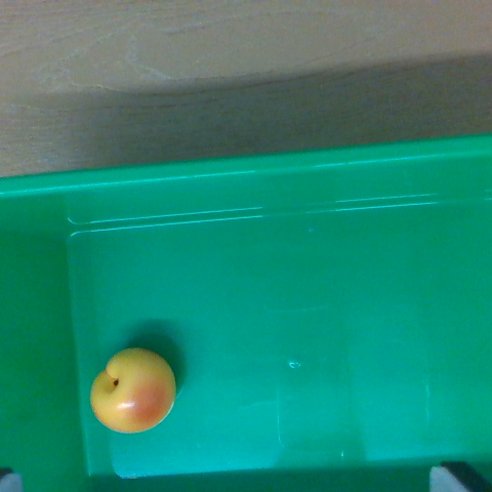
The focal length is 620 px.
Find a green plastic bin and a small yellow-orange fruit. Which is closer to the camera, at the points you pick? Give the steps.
Green plastic bin: pixel (205, 174), depth ≈ 35.4 cm
Small yellow-orange fruit: pixel (134, 390), depth ≈ 44.0 cm
Comparison: 35.4 < 44.0
Closer to the camera: green plastic bin
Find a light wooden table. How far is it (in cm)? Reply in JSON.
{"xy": [105, 62], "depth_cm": 48.3}
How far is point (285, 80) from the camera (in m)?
0.47
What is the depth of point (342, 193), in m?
0.44
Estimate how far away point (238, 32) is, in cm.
47.4
